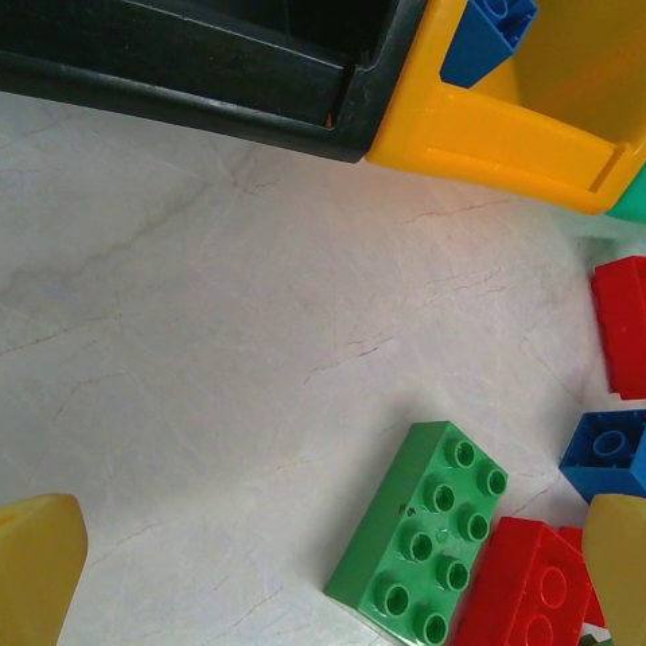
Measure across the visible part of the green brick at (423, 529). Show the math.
Physical size ≈ 3.6 cm
Edges: (371, 502), (476, 558)
Size in the image = sqrt((476 - 371)^2 + (558 - 502)^2) = 119 px
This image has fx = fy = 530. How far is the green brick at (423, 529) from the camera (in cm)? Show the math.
Depth = focal length * physical size / size in the image = 530 * 3.6 / 119 = 16.0 cm
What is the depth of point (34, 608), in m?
0.08
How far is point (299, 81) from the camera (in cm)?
14.2
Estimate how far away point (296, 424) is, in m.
0.17
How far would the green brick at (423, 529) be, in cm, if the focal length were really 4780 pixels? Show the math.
Depth = focal length * physical size / size in the image = 4780 * 3.6 / 119 = 144.6 cm
